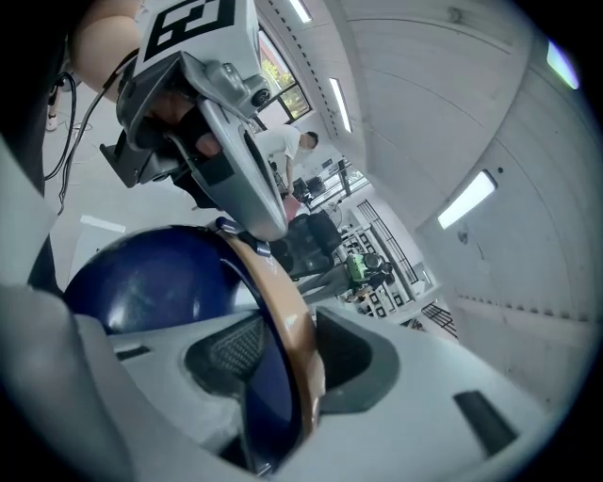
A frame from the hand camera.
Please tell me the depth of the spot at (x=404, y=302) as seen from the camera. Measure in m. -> The estimated depth of the spot at (x=404, y=302) from the camera is 2.21m.
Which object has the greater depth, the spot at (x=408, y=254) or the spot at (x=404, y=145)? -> In terms of distance to the camera, between the spot at (x=408, y=254) and the spot at (x=404, y=145) the larger belongs to the spot at (x=408, y=254).
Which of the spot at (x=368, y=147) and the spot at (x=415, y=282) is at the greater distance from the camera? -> When the spot at (x=368, y=147) and the spot at (x=415, y=282) are compared by camera distance, the farther is the spot at (x=415, y=282).
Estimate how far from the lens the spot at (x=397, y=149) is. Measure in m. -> The camera sees the spot at (x=397, y=149) at a depth of 1.87m.
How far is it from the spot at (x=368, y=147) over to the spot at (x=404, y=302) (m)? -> The Euclidean distance from the spot at (x=368, y=147) to the spot at (x=404, y=302) measures 3.26m.
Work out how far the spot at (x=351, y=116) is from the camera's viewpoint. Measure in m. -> The distance between the camera and the spot at (x=351, y=116) comes out to 2.26m.
